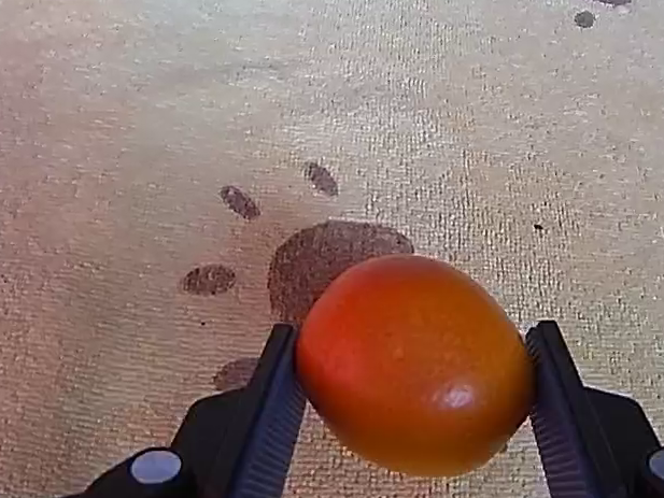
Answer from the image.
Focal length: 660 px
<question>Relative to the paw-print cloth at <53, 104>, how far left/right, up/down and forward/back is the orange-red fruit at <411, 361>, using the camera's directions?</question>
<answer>10.8 cm to the right, 4.9 cm down and 8.0 cm back</answer>
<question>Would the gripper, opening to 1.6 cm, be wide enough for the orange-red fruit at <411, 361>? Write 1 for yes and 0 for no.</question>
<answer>0</answer>
